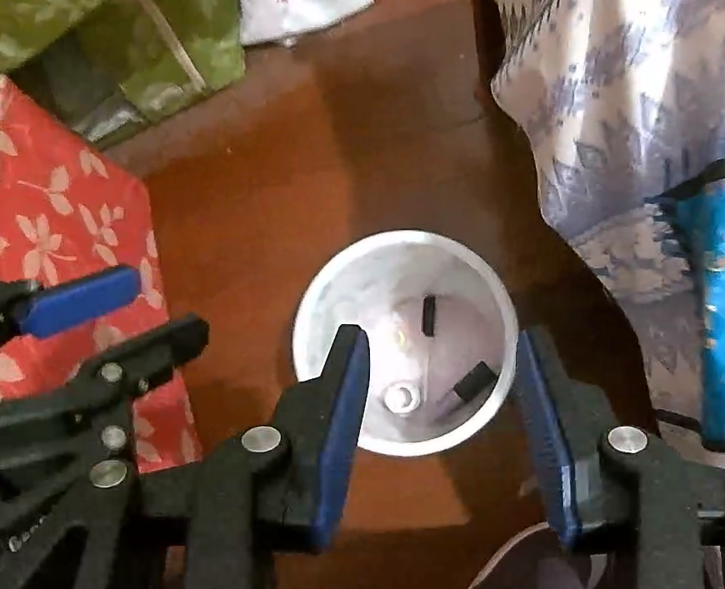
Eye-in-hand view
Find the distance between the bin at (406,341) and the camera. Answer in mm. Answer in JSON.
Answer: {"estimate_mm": 568}
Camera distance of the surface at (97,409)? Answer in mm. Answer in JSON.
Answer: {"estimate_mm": 128}
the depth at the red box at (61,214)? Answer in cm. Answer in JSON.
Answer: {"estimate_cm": 51.8}
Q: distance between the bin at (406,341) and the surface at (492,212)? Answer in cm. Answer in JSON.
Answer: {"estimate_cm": 19.2}
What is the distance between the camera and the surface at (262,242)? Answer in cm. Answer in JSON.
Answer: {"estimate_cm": 68.1}
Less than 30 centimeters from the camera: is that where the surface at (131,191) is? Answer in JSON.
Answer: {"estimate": false}
